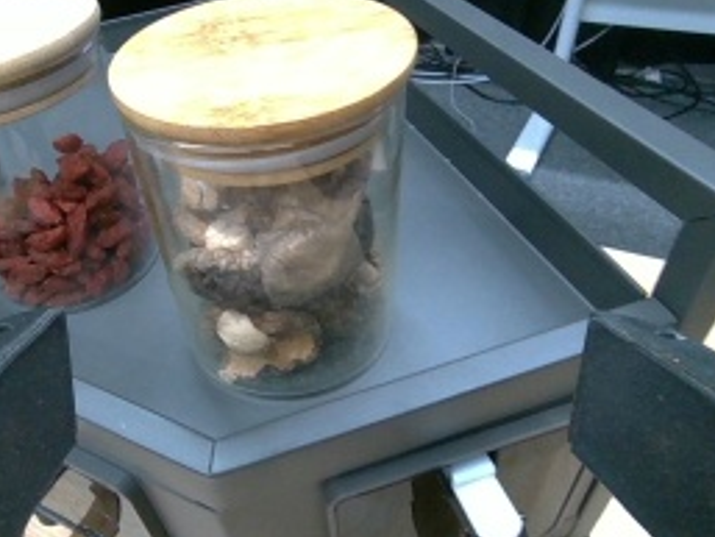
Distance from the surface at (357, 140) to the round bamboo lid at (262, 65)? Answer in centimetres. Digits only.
2.7
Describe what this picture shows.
Two glass jars with wooden lids, one holding what look like dried mushrooms and the other small dried red pieces, stand on a grey surface between two dark gripper jaws.
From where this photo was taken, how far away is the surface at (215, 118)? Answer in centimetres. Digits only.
11.2
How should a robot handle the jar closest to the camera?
Grip its sides gently and keep it upright
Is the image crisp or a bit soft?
A bit soft and low-resolution
